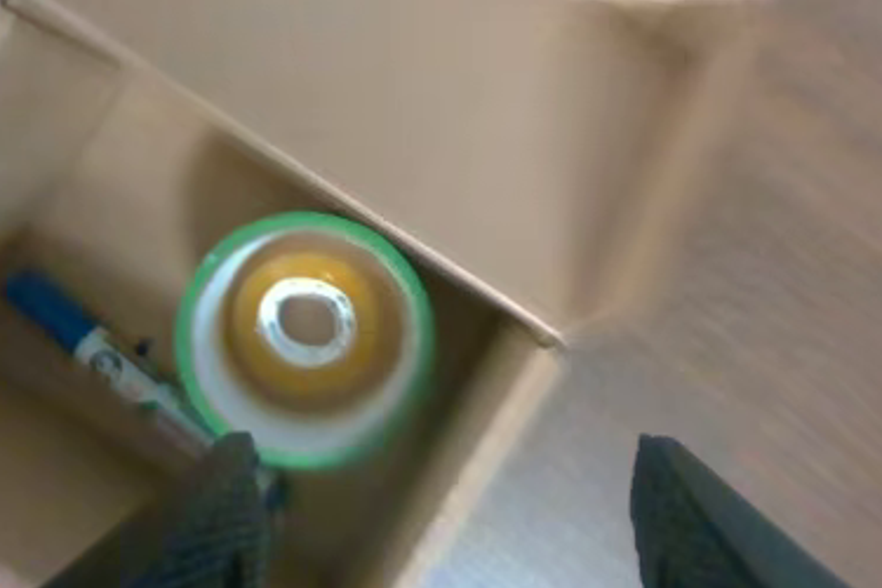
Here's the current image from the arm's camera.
In the camera image, which side of the green tape roll, right or left, is the one nearer the gripper? right
A person faces the camera. To push the blue cap at pixel 31,290 toward the green tape roll, which way should they slide it, their right or left? left
Suppose the blue cap at pixel 31,290 gets nudged to the left in the picture; would it end up more centred? no
